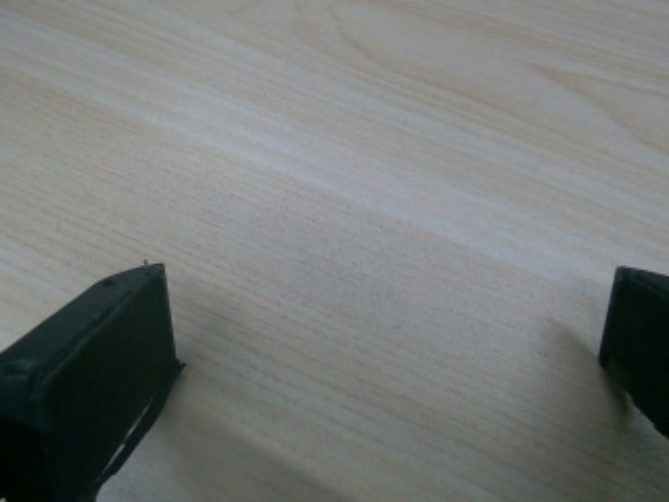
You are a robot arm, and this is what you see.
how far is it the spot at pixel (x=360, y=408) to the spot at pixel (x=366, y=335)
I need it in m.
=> About 0.016 m
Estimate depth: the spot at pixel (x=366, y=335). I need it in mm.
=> About 100 mm
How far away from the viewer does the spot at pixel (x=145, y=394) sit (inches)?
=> About 2.9 in
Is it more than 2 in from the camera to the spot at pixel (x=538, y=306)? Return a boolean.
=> True
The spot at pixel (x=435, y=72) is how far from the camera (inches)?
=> About 5.4 in
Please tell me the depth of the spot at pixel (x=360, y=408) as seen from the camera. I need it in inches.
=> About 3.7 in
